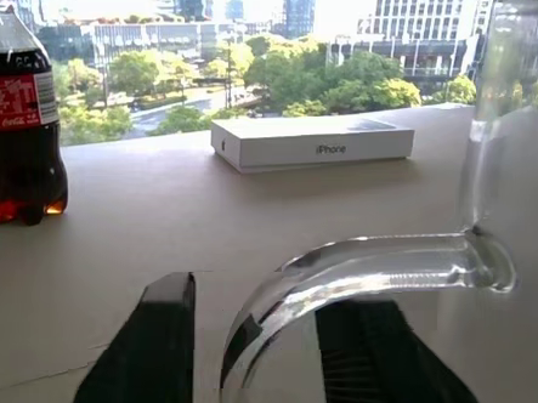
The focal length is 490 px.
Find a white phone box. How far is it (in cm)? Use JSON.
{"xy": [313, 142], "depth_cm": 42.2}
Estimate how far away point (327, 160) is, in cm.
43.0
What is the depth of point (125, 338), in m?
0.07
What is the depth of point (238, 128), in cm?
45.2
